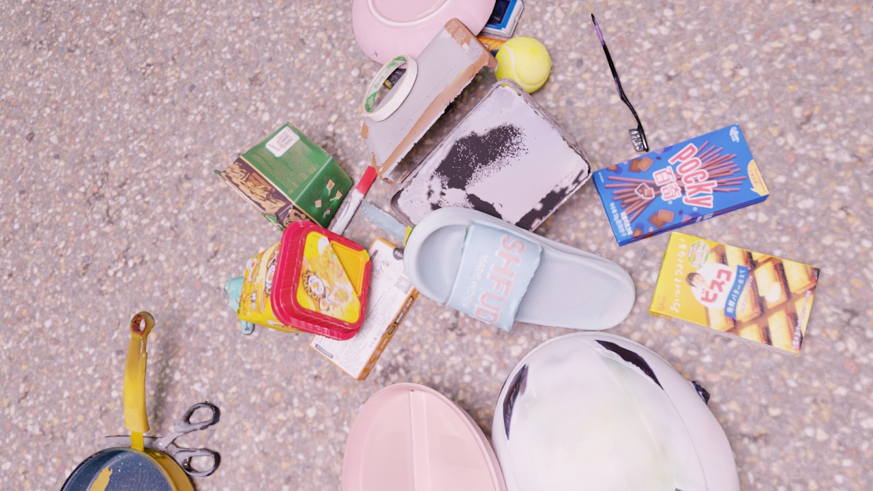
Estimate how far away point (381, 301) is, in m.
0.715
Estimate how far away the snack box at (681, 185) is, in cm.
66.4
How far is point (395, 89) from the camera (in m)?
0.727
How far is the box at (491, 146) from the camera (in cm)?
67.0
